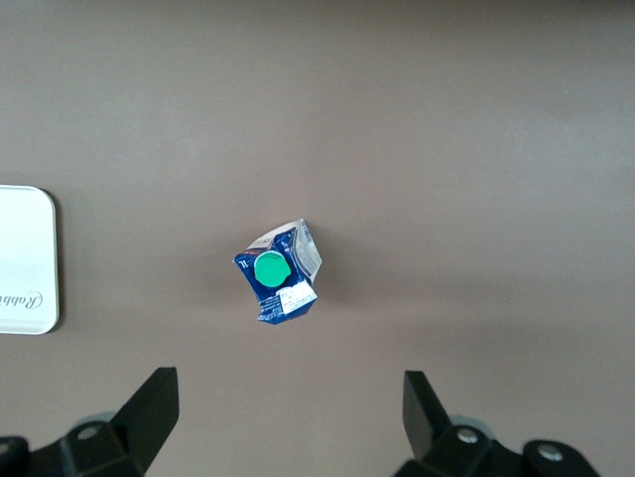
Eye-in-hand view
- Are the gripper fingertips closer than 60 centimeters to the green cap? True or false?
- True
